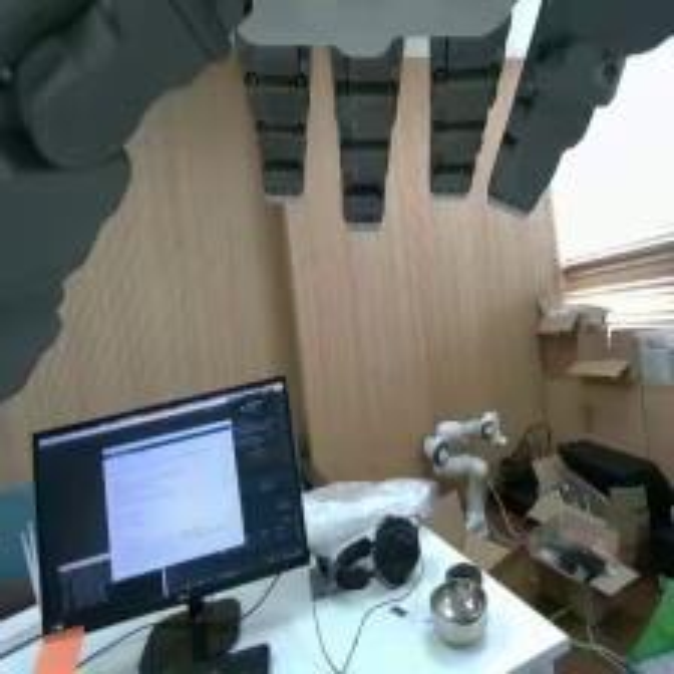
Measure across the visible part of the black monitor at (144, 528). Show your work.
True size ≈ 55.1 cm
Edges: (37, 540), (303, 512)
Size in the image = sqrt((303 - 37)^2 + (540 - 512)^2) = 267 px
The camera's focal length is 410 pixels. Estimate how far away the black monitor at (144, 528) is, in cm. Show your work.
Depth = focal length * true size / size in the image = 410 * 55.1 / 267 = 84.6 cm
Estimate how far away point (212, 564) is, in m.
0.892
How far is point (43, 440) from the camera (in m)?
0.869
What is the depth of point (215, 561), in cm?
89.4
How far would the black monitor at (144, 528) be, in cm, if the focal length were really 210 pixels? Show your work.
Depth = focal length * true size / size in the image = 210 * 55.1 / 267 = 43.3 cm
